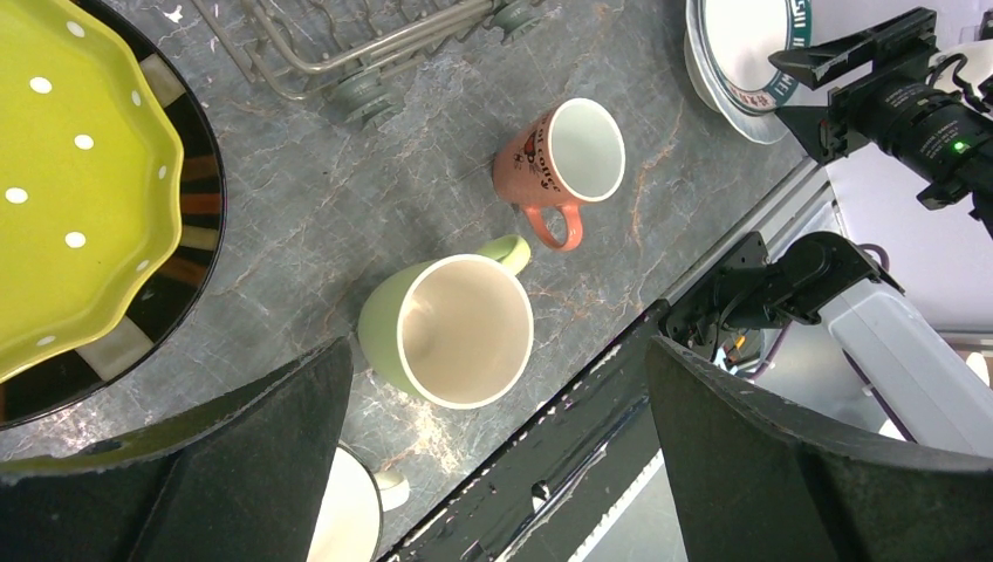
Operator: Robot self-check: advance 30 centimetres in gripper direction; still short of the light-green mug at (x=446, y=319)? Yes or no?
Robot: no
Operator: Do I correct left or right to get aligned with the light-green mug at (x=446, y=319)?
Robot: left
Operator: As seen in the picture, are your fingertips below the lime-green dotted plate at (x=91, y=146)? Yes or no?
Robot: yes
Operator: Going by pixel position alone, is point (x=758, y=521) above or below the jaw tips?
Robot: below
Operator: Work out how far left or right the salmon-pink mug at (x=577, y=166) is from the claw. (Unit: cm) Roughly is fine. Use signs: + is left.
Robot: -6
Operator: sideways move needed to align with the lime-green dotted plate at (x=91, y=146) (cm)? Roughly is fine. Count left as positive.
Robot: 20
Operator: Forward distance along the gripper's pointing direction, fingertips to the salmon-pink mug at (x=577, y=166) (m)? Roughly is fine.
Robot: 0.22
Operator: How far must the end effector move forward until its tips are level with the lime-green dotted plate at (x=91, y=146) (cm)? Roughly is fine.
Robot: 13
